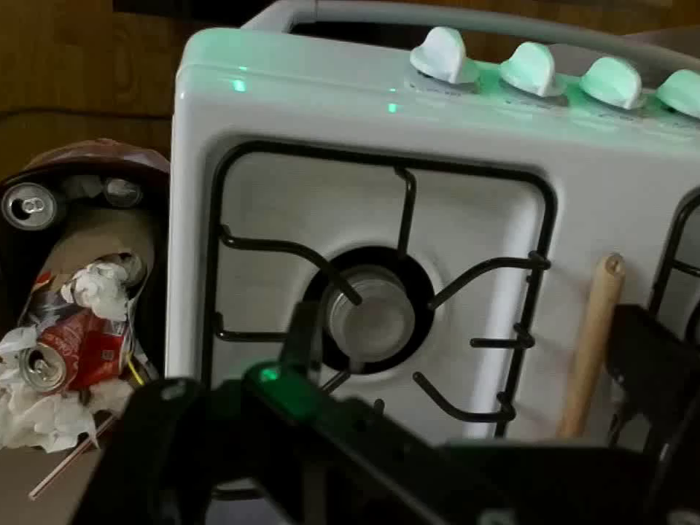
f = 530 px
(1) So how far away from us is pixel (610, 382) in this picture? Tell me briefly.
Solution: Pixel (610, 382) has a depth from the camera of 0.416 meters.
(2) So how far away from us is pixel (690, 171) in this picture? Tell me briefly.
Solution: Pixel (690, 171) has a depth from the camera of 0.378 meters.
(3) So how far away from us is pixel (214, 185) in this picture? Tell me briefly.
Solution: Pixel (214, 185) has a depth from the camera of 0.321 meters.
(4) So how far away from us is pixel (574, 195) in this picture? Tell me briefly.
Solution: Pixel (574, 195) has a depth from the camera of 0.366 meters.
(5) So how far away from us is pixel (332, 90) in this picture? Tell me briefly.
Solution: Pixel (332, 90) has a depth from the camera of 0.330 meters.
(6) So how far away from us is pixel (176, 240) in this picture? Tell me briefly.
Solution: Pixel (176, 240) has a depth from the camera of 0.325 meters.
